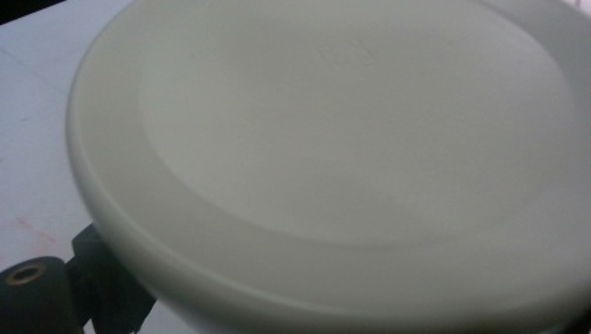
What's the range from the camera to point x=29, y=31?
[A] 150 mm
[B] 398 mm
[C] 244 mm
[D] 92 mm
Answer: B
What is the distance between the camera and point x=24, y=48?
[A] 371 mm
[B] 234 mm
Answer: A
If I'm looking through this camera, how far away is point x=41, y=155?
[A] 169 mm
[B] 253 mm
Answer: B
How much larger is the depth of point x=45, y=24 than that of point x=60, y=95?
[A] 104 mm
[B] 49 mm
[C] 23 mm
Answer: A
